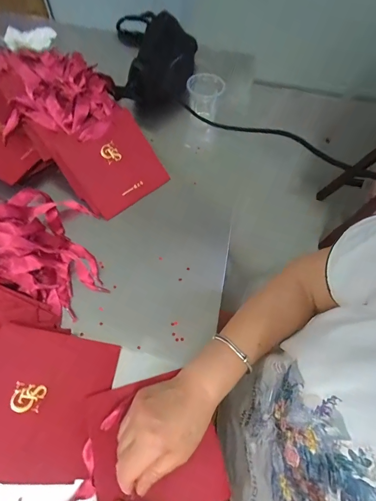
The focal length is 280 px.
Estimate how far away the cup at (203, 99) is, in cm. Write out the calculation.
Edge pixels: (209, 73), (209, 120)
True span ≈ 9.3 cm
Span in pixels = 120 − 73 = 47 px
Distance = focal length × true span / span in pixels = 280 × 9.3 / 47 = 55.4 cm
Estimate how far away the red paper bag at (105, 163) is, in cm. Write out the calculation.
Edge pixels: (47, 129), (106, 220)
True span ≈ 18.5 cm
Span in pixels = √((106 − 47)² + (220 − 129)²) = 108 px
Distance = focal length × true span / span in pixels = 280 × 18.5 / 108 = 48.0 cm
